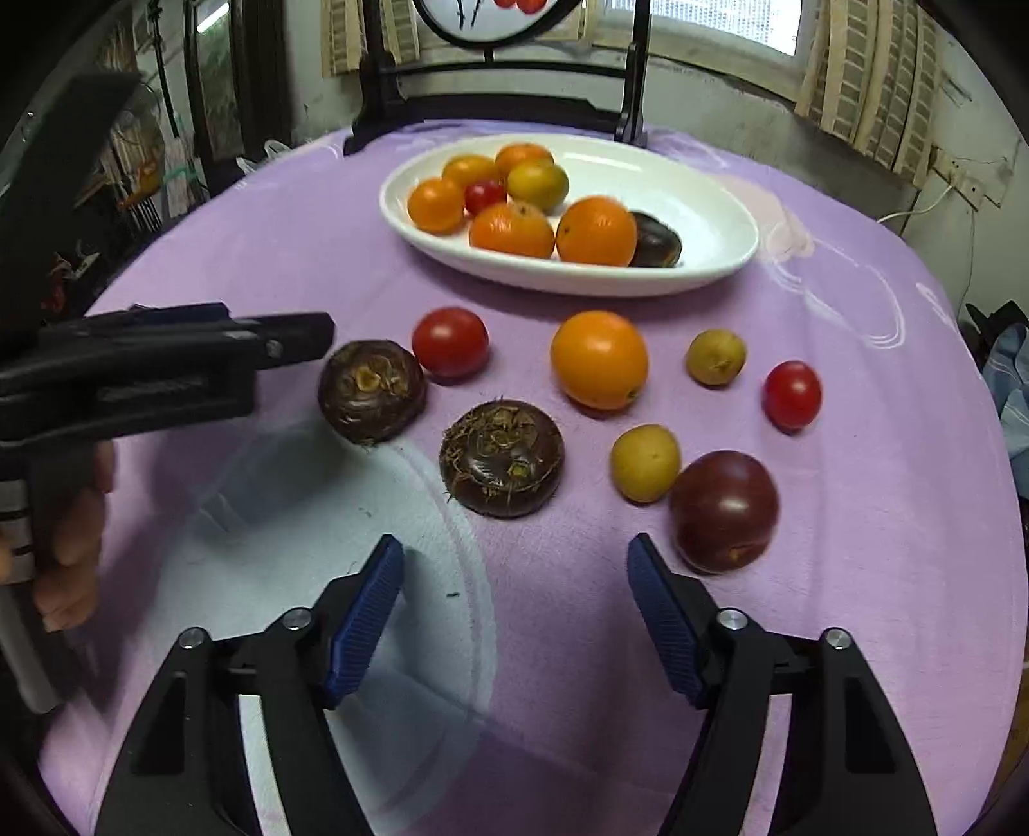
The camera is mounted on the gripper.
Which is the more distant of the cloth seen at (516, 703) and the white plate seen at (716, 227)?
The white plate is more distant.

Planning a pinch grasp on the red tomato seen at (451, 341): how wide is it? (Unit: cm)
About 3.1 centimetres across.

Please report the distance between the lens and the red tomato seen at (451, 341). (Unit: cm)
Somewhere near 15.0 centimetres.

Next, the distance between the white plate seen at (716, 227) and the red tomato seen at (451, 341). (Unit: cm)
Straight line: 21.7 centimetres.

